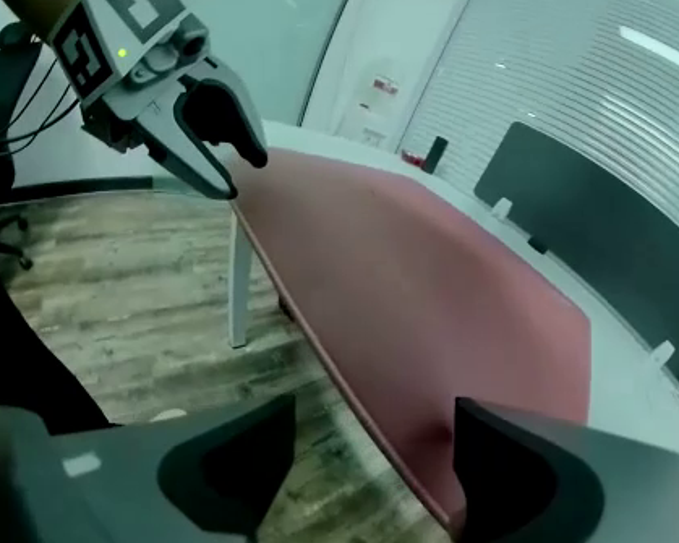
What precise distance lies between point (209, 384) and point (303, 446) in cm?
37.4

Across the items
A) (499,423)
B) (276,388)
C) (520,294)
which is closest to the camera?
(499,423)

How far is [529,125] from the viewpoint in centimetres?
47.7

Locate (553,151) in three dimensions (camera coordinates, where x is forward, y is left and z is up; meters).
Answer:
(0.418, -0.492, 0.292)

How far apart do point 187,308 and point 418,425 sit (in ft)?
3.597

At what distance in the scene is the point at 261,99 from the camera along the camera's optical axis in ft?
4.332

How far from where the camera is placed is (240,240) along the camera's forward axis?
631 mm

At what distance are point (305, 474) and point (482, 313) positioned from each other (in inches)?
31.27

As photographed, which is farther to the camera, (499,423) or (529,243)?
(529,243)

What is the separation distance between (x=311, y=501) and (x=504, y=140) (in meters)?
1.150

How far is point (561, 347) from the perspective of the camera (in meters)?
0.132

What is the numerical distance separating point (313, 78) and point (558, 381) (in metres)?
1.816

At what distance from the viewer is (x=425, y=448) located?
79 millimetres

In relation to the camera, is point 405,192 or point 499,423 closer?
point 499,423

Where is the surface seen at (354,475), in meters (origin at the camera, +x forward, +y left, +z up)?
(0.648, -0.028, -0.653)

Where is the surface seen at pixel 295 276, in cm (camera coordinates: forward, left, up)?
(12.8, 2.3, -0.2)

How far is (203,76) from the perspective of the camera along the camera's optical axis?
15.4 centimetres

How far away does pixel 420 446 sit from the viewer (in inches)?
3.13

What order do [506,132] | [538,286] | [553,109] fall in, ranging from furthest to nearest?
[506,132]
[553,109]
[538,286]

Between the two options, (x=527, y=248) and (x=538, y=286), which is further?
(x=527, y=248)

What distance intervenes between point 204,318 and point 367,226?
0.963 meters

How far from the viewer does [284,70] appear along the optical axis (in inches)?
49.01

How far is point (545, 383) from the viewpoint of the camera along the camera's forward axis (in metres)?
0.107
